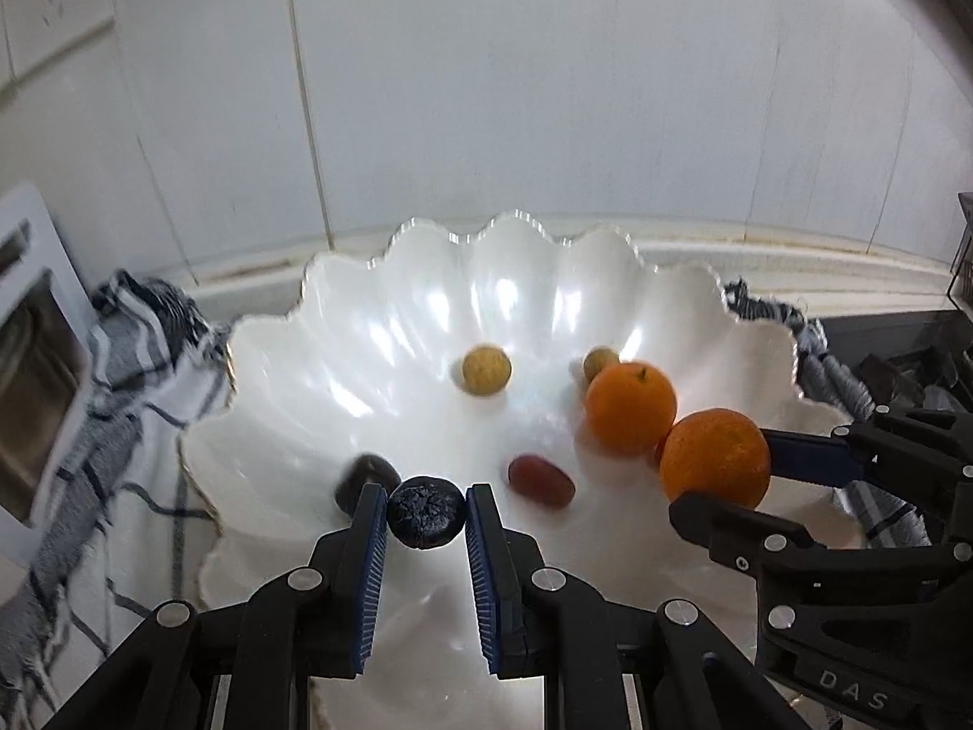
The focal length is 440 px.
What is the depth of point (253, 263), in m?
0.280
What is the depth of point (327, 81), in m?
0.201
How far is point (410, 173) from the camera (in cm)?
25.1
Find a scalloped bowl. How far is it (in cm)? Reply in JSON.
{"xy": [356, 371], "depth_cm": 22.6}
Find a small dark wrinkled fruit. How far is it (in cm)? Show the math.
Location: (428, 506)
Endpoints: (426, 476), (426, 548)
Size in the image = 548 - 476 = 72 px
Real size ≈ 2.0 cm
Distance from the camera = focal length × real size / size in the image = 440 × 2.0 / 72 = 12.2 cm
